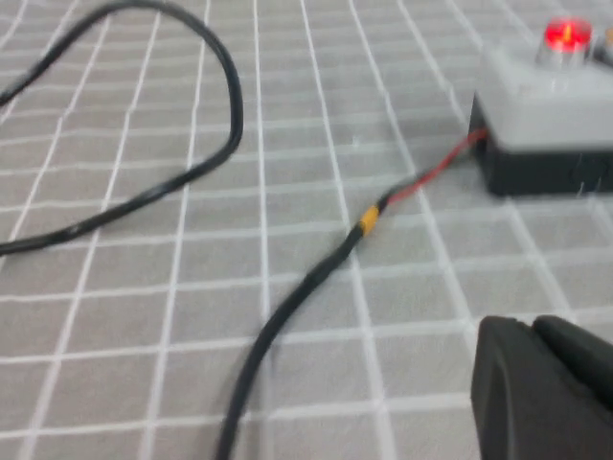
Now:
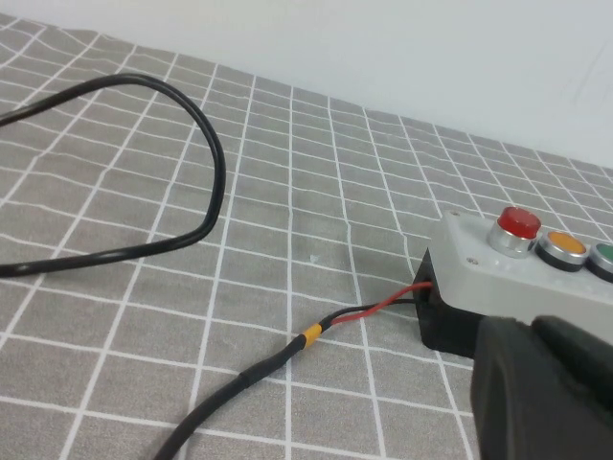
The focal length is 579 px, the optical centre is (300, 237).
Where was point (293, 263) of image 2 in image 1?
[336, 151]
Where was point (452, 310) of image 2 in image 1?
[513, 151]
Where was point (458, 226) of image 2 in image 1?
[501, 57]
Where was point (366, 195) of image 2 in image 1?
[400, 55]
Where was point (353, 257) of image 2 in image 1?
[398, 125]
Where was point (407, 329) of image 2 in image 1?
[471, 184]
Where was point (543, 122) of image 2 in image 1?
out of view
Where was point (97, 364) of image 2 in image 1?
[169, 301]
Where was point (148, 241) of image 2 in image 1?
[187, 170]
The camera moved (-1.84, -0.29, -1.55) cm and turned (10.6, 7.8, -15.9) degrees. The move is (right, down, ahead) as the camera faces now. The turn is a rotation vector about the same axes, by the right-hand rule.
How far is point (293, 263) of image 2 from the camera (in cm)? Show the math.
Match in image 1: (336, 151)
Lens distortion: small
Without the rotation = (336, 151) rotated by (-10.6, -7.8, 15.9) degrees = (265, 260)
Parallax in x = 265 - 293 = -28 px
Pixels from centre = 265 - 300 = -35 px
Depth = (focal length * move right - pixels from centre * move ahead) / parallax = (579 * (-1.84) - (-35) * (-1.55)) / (-28) = (-1065.36 - 54.25) / (-28) = -1119.61 / (-28) = 40.0 cm
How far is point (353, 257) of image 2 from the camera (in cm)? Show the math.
Match in image 1: (398, 125)
Lens distortion: small
Without the rotation = (398, 125) rotated by (-10.6, -7.8, 15.9) degrees = (330, 253)
Parallax in x = 330 - 353 = -23 px
Pixels from centre = 330 - 300 = 30 px
Depth = (focal length * move right - pixels from centre * move ahead) / parallax = (579 * (-1.84) - 30 * (-1.55)) / (-23) = (-1065.36 - (-46.5)) / (-23) = -1018.86 / (-23) = 44.3 cm
